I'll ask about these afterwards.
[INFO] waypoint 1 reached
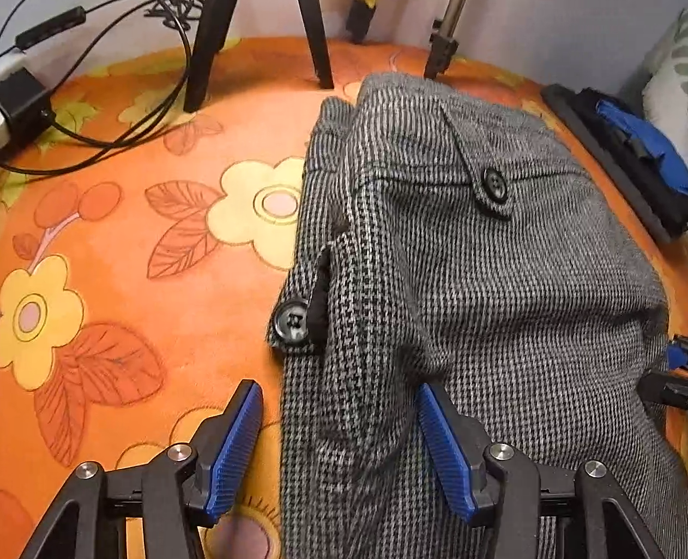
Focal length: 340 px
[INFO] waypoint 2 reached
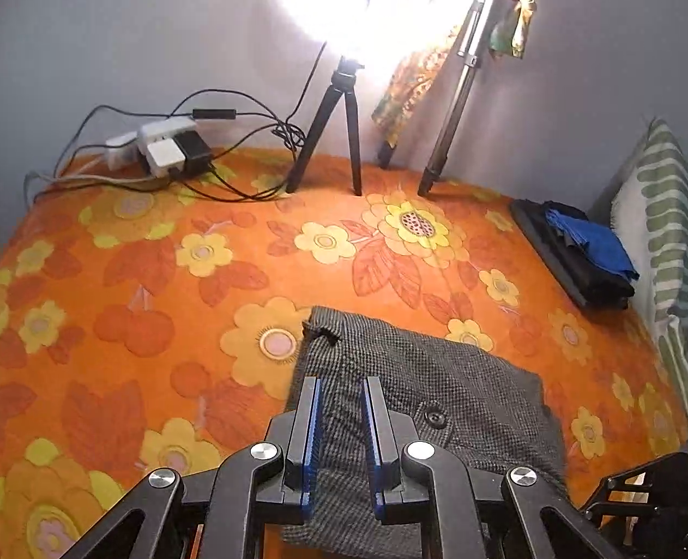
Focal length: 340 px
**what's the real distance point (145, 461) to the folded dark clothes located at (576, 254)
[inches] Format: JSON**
{"answer_in": 25.8}

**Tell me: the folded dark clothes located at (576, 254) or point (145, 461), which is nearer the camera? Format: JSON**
{"answer": "point (145, 461)"}

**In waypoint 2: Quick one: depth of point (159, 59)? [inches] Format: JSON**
{"answer_in": 14.7}

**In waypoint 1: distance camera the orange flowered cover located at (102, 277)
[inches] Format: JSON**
{"answer_in": 5.1}

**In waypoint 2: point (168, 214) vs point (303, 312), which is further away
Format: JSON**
{"answer": "point (168, 214)"}

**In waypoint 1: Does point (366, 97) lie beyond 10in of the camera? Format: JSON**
{"answer": false}

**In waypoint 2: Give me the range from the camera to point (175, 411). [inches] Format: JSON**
{"answer_in": 9.0}

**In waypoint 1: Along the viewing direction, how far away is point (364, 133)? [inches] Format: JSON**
{"answer_in": 5.2}

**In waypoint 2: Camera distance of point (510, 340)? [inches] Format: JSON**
{"answer_in": 14.7}

